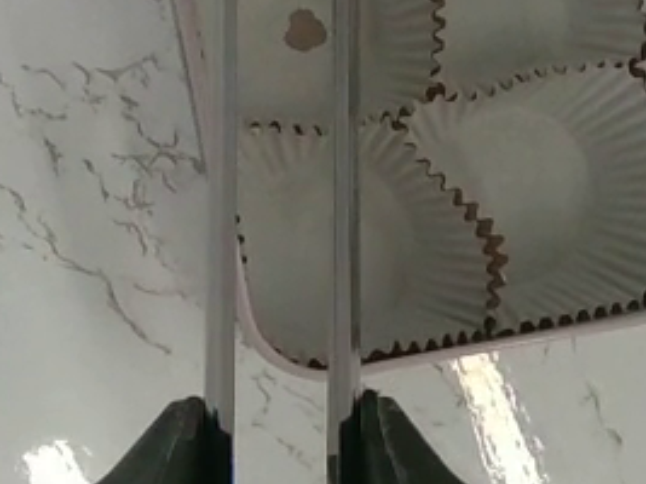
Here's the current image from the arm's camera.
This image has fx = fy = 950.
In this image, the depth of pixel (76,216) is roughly 26.1 cm.
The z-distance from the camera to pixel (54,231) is 26.0 cm.
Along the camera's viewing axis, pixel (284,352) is 21.6 cm out.
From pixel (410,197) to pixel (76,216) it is 9.2 cm.
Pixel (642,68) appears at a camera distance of 24.8 cm.
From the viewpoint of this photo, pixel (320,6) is 24.8 cm away.
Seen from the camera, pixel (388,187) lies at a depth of 24.1 cm.
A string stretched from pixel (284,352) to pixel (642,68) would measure 11.8 cm.
